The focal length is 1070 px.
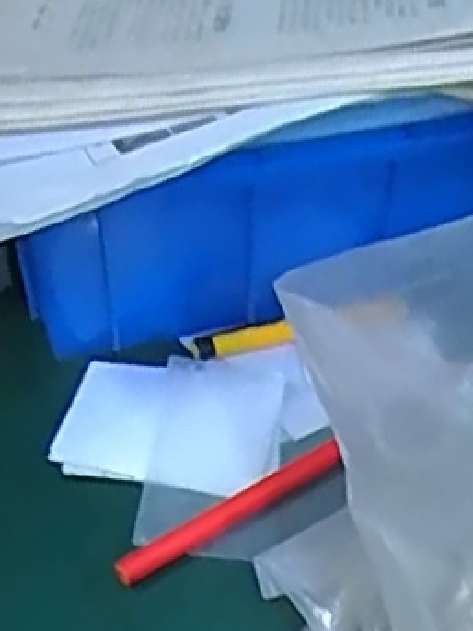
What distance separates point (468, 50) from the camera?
35.0cm

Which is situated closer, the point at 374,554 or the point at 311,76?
the point at 374,554

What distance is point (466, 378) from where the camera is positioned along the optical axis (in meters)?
0.30

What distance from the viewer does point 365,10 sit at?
38.1 cm

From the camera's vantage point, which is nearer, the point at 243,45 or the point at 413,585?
the point at 413,585

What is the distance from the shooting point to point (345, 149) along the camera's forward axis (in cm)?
38.1

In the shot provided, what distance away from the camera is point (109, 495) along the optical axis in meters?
0.37

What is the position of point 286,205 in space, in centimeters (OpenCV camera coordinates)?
(1.8, -3.9, 39.3)

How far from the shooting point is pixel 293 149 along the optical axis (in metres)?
0.37

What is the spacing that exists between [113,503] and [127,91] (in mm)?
139

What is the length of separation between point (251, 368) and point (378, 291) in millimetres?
126

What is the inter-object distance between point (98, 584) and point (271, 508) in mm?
65

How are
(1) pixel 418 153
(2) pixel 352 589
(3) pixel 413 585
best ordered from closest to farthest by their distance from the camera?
(3) pixel 413 585, (2) pixel 352 589, (1) pixel 418 153

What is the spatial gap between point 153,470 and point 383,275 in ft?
0.43

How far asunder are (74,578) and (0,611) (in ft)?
0.09

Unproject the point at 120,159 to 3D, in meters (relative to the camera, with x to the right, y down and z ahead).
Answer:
(-0.037, -0.049, 0.350)

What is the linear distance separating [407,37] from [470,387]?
0.13m

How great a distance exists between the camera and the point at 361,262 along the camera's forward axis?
27.7cm

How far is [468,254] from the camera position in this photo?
0.930ft

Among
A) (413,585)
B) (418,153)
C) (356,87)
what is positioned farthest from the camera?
(418,153)

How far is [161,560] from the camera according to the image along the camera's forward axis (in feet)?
1.14

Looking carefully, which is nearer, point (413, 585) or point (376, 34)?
point (413, 585)

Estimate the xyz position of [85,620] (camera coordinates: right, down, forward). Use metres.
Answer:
(-0.049, 0.098, 0.337)
